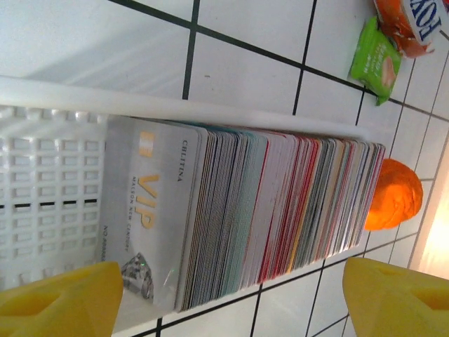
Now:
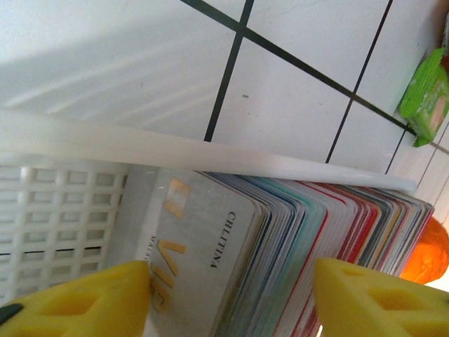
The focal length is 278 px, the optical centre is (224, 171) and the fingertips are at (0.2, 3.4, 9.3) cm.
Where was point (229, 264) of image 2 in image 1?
[189, 174]
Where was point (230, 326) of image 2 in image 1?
[206, 221]
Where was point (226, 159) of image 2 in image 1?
[184, 109]
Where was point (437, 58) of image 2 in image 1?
[373, 25]
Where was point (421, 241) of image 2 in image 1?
[389, 182]
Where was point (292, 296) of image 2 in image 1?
[256, 207]
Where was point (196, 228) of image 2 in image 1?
[163, 159]
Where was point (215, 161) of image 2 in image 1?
[175, 110]
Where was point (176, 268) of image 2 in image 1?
[155, 192]
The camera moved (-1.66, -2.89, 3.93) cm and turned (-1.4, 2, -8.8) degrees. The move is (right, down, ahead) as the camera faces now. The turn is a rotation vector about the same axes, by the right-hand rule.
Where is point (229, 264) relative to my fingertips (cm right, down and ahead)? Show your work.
Same point in image 1: (189, 174)
Lens distortion: small
Corrected for the turn = (189, 174) rotated by (1.4, -2, 8.8) degrees = (180, 161)
Shift in y = 161 − 264 = -103 px
Pixels from centre = 161 − 171 = -10 px
Depth = (focal length × move down − pixels from centre × move ahead) ÷ shift = (278 × (-2.89) − (-10) × 3.93) ÷ (-103) = (-803.42 − (-39.3)) ÷ (-103) = -764.12 ÷ (-103) = 7.4 cm
Right of the camera = (x − centre x) × depth ÷ focal length = (229 − 224) × 7.4 ÷ 278 = 0.1 cm
Down from the camera = (y − centre y) × depth ÷ focal length = (264 − 171) × 7.4 ÷ 278 = 2.5 cm
From the fingertips = (right, down, depth) − fingertips = (0.1, 2.5, 7.4) − (0.2, 3.4, 9.3) = (-0.1, -0.9, -1.9) cm
Is that point where the fingertips would close? maybe
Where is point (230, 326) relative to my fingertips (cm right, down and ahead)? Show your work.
Same point in image 1: (206, 221)
Lens distortion: small
Corrected for the turn = (206, 221) rotated by (1.4, -2, 8.8) degrees = (189, 210)
Shift in y = 210 − 326 = -116 px
Pixels from centre = 210 − 171 = 39 px
Depth = (focal length × move down − pixels from centre × move ahead) ÷ shift = (278 × (-2.89) − 39 × 3.93) ÷ (-116) = (-803.42 − 153.27) ÷ (-116) = -956.69 ÷ (-116) = 8.2 cm
Right of the camera = (x − centre x) × depth ÷ focal length = (230 − 224) × 8.2 ÷ 278 = 0.2 cm
Down from the camera = (y − centre y) × depth ÷ focal length = (326 − 171) × 8.2 ÷ 278 = 4.6 cm
From the fingertips = (right, down, depth) − fingertips = (0.2, 4.6, 8.2) − (0.2, 3.4, 9.3) = (0.0, 1.2, -1.1) cm
Is that point where the fingertips would close? yes
